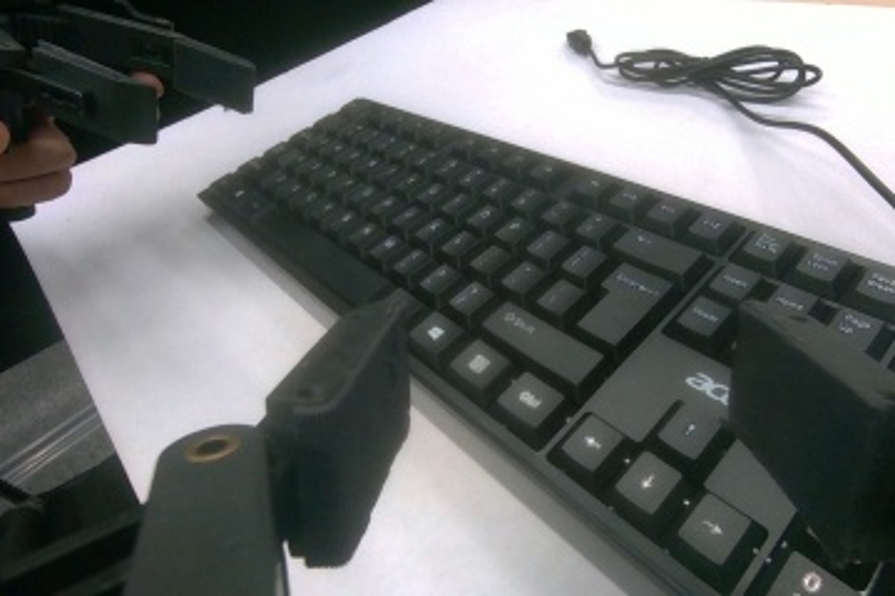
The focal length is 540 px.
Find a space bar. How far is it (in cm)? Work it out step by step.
Position in the image: (351, 284)
Edge pixels: (307, 277), (331, 241)
Size in the image = √((331 - 307)² + (277 - 241)²) = 43 px
Actual size ≈ 2.0 cm
Distance from the camera = focal length × actual size / size in the image = 540 × 2.0 / 43 = 25.1 cm
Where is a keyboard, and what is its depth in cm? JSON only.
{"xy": [570, 276], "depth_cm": 20.3}
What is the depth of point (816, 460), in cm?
6.9
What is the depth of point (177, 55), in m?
0.256
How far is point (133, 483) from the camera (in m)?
0.199
